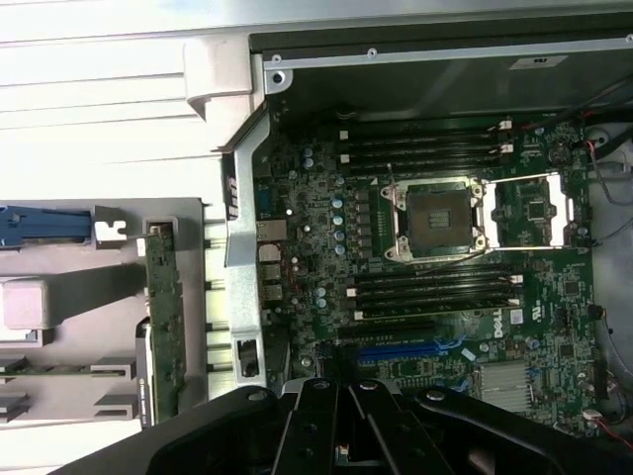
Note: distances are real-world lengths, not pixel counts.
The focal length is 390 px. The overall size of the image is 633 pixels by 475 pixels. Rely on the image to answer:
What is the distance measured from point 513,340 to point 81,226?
1.278 ft

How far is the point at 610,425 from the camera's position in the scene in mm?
360

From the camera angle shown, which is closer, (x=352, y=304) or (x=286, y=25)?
(x=352, y=304)

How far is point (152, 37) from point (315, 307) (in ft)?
0.97

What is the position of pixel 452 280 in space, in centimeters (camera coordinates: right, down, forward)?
(12.4, 3.4, 35.1)

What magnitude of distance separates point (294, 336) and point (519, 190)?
0.24 m

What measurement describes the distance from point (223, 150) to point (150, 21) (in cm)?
24.0

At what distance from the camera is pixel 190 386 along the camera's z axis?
350 mm

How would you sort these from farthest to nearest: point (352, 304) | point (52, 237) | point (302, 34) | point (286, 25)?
1. point (286, 25)
2. point (352, 304)
3. point (52, 237)
4. point (302, 34)

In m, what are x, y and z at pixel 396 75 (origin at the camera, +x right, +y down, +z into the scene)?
(0.047, -0.098, 0.227)

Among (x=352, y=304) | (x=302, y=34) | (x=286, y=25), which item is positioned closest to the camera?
(x=302, y=34)

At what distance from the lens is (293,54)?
0.20 m

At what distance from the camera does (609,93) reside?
26.9 cm

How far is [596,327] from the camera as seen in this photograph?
1.182 ft

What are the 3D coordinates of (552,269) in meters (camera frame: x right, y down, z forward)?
(0.219, 0.025, 0.357)

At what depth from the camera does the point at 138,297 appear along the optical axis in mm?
364

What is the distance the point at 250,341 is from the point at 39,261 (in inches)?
10.89

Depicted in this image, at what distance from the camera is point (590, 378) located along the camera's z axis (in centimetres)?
36.0

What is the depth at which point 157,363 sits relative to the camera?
0.29 meters

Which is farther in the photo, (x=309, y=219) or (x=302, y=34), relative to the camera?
(x=309, y=219)

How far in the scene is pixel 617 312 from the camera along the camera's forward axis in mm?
372

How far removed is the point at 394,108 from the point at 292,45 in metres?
0.14
